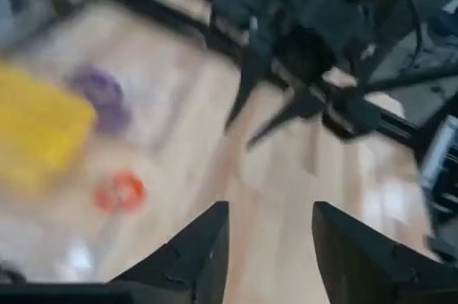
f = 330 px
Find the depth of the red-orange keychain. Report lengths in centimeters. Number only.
39.6

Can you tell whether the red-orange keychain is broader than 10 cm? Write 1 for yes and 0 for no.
0

